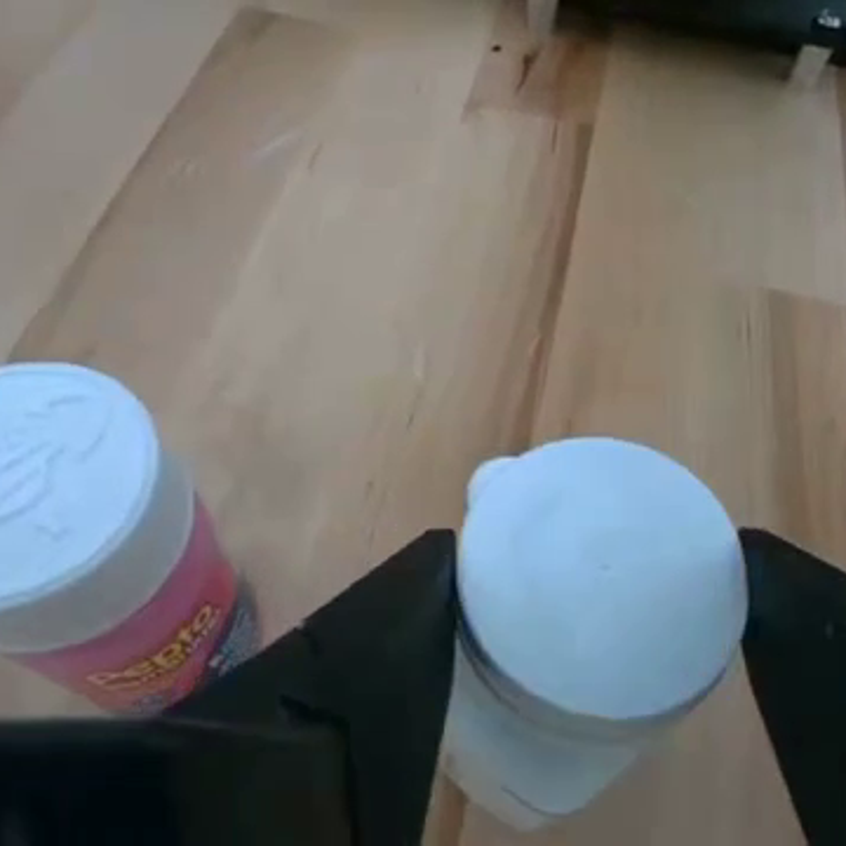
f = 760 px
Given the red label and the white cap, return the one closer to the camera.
white cap
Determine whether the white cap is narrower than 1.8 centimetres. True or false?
False
